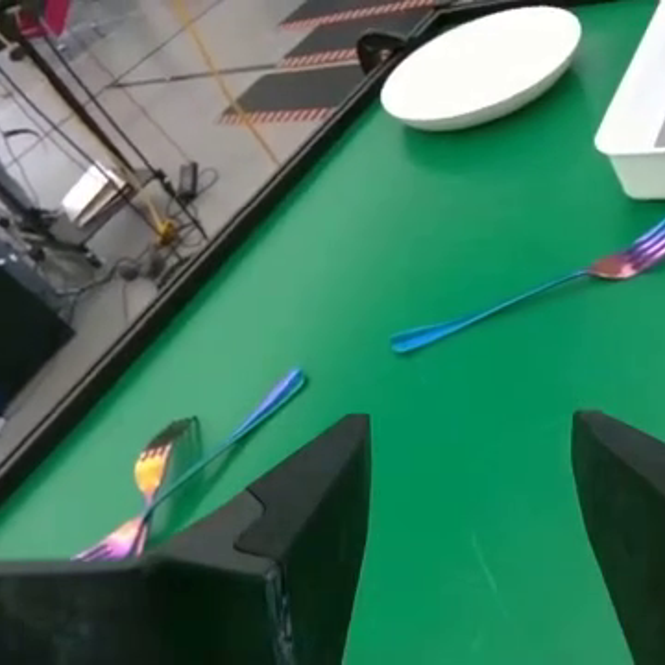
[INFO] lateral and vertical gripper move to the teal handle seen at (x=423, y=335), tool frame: 0.006m left, 0.078m down
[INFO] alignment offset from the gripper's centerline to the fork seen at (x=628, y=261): 0.122m right, 0.026m down
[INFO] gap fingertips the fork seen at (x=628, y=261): 0.299m
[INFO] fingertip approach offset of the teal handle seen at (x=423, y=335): 0.281m
